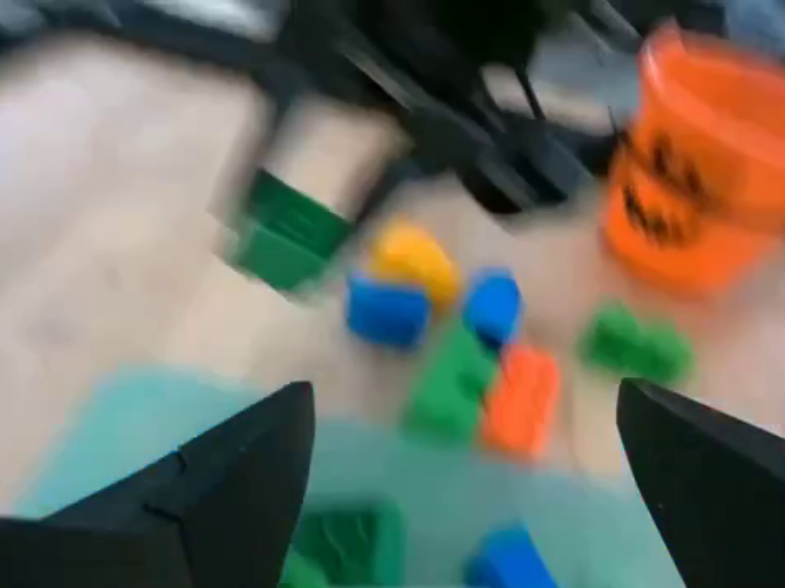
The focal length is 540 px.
can u tell if the blue brick seen at column 388, row 307 is left or right of gripper
left
Project the fingertip-to-blue brick seen at column 388, row 307 vector onto the approach axis: how long is it?
roughly 7.3 in
